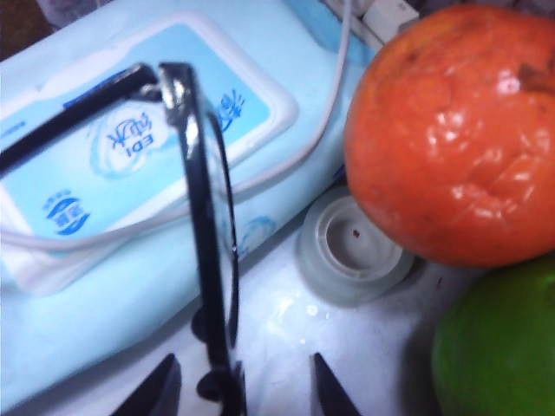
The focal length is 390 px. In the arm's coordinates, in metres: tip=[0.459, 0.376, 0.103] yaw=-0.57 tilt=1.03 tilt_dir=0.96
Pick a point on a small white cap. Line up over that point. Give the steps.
Small white cap: at (351, 251)
Going straight down, the gripper lands at: (245, 360)
Error right in the picture ≈ 0.040 m
Error up in the picture ≈ 0.048 m
Picture right, in the arm's axes = (cos(yaw), sin(yaw)) = (cos(-0.57), sin(-0.57)) = (0.842, -0.540)
Picture up, in the arm's axes = (-sin(yaw), cos(yaw)) = (0.540, 0.842)
Move = error right · picture right + error up · picture up = 0.040 · (0.842, -0.540) + 0.048 · (0.540, 0.842) = (0.060, 0.019) m
Target = tip + move = (0.459, 0.376) + (0.060, 0.019) = (0.519, 0.395) m
Distance to move = √(0.060² + 0.019²) = 0.063 m
Lined up already (within 0.02 m)? 0.063 ≥ 0.02, so no
